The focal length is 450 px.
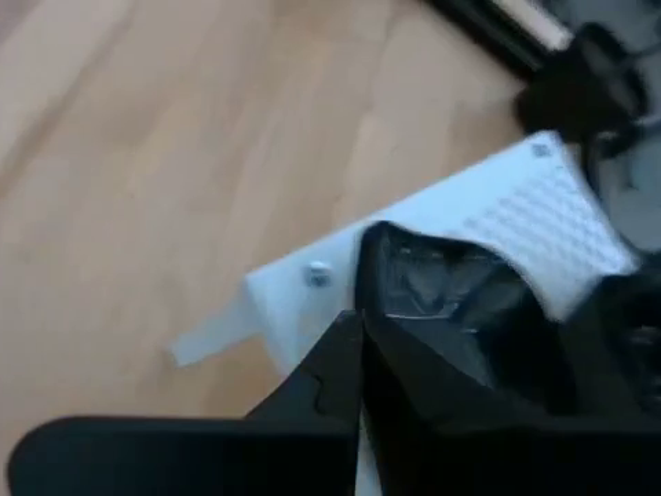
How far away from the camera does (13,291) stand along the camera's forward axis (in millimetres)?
215

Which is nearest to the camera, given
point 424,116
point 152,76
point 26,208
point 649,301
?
point 649,301

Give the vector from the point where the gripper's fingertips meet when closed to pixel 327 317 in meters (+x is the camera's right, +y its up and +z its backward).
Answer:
(-0.007, -0.004, -0.036)

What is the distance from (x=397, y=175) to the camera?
39.5 cm

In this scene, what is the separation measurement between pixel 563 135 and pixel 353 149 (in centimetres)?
31.3

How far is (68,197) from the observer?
0.802ft

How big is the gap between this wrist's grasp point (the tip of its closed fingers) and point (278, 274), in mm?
42

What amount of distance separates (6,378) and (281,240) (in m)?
0.174

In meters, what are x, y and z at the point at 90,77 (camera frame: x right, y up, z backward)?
(-0.155, 0.110, -0.277)

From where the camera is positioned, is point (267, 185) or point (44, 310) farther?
point (267, 185)

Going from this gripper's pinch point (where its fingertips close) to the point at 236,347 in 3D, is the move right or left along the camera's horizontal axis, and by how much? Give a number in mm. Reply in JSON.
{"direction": "left", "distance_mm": 63}

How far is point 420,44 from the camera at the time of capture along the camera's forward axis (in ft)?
1.611

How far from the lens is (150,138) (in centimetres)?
28.4

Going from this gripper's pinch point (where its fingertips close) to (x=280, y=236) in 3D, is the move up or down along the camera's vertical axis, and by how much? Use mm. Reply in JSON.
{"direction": "up", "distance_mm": 27}

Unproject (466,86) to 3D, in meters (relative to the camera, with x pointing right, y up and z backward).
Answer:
(0.154, 0.185, -0.509)

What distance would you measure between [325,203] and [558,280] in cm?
17.4

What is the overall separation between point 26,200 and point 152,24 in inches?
6.49

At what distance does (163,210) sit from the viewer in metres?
0.271

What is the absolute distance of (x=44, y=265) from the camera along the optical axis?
22.7 cm

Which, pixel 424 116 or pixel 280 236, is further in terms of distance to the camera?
pixel 424 116

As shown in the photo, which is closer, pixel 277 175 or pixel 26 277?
pixel 26 277

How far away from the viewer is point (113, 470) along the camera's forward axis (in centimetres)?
3.3

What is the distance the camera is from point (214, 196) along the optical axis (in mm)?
293

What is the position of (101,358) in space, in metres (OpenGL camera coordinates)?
(-0.120, -0.058, -0.225)

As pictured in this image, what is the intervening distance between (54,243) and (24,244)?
0.55 inches

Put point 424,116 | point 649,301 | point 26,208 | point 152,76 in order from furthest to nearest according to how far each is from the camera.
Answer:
point 424,116 > point 152,76 > point 26,208 > point 649,301
